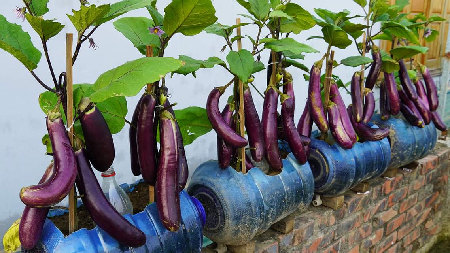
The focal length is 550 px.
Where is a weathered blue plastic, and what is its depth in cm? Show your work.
Pixel: (248, 198)
Edge pixels: (205, 208), (313, 184)
Size in pixels = √((313 − 205)² + (208 − 184)²) = 111 px
True size ≈ 33.5 cm
Depth = focal length × true size / size in pixels = 550 × 33.5 / 111 = 166.0 cm
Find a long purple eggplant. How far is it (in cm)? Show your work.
Pixel: (168, 174)
Edge pixels: (166, 110), (169, 230)
Size in pixels = √((169 − 166)² + (230 − 110)²) = 120 px
True size ≈ 28.6 cm
Depth = focal length × true size / size in pixels = 550 × 28.6 / 120 = 131.1 cm
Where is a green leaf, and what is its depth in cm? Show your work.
Pixel: (132, 77)
Edge pixels: (89, 96), (179, 60)
Size in pixels = √((179 − 89)² + (96 − 60)²) = 97 px
True size ≈ 21.0 cm
Depth = focal length × true size / size in pixels = 550 × 21.0 / 97 = 119.1 cm
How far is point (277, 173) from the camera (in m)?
1.71
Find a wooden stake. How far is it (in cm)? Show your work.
Pixel: (69, 119)
Edge pixels: (68, 33), (72, 232)
Size in pixels = √((72 − 68)² + (232 − 33)²) = 199 px
True size ≈ 45.1 cm
Depth = focal length × true size / size in pixels = 550 × 45.1 / 199 = 124.6 cm
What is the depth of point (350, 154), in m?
1.95
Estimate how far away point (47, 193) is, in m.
1.14
